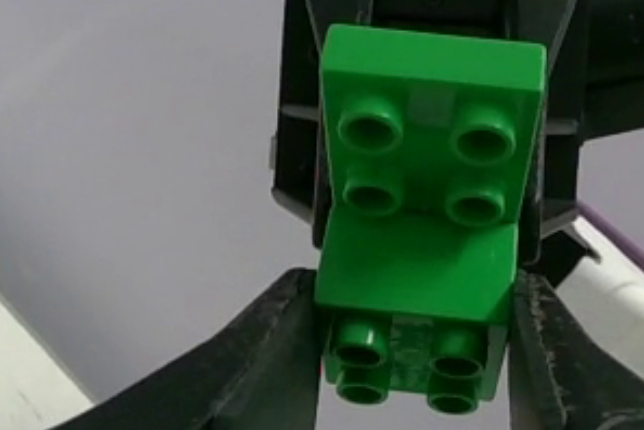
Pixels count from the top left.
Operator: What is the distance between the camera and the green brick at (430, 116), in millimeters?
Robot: 126 mm
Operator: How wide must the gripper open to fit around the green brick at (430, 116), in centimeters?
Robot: 3.2 cm
